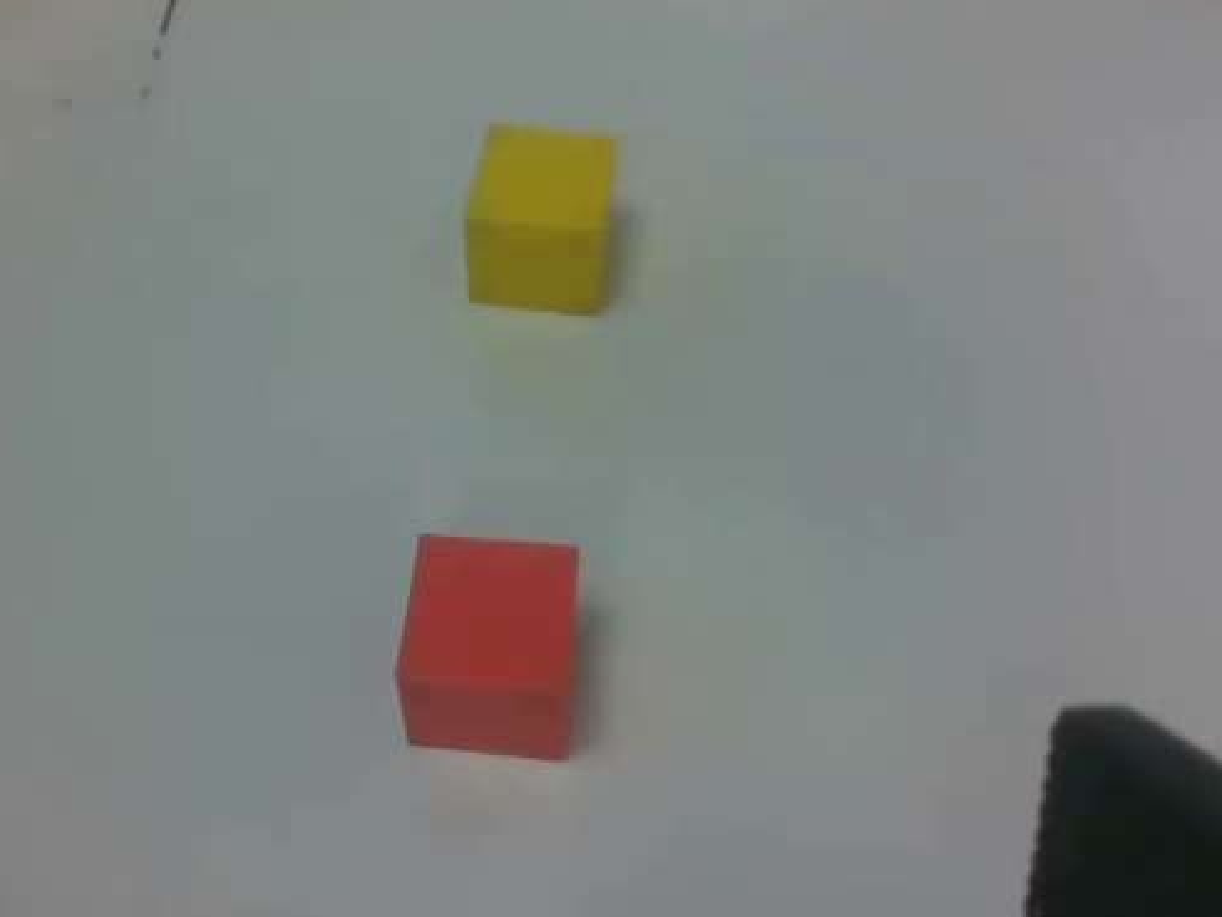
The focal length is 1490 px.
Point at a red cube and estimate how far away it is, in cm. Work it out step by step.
Pixel: (490, 644)
Endpoints: (481, 751), (493, 540)
Apparent size = √((493 - 481)² + (751 - 540)²) = 211 px
Physical size ≈ 5.2 cm
Distance = focal length · physical size / apparent size = 1490 · 5.2 / 211 = 36.7 cm
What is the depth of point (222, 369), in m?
0.46
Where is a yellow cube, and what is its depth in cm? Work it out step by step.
Pixel: (542, 214)
Endpoints: (530, 310), (548, 129)
Apparent size = √((548 - 530)² + (310 - 129)²) = 182 px
Physical size ≈ 5.5 cm
Distance = focal length · physical size / apparent size = 1490 · 5.5 / 182 = 45.0 cm
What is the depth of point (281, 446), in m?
0.44
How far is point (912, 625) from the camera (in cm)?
39.2
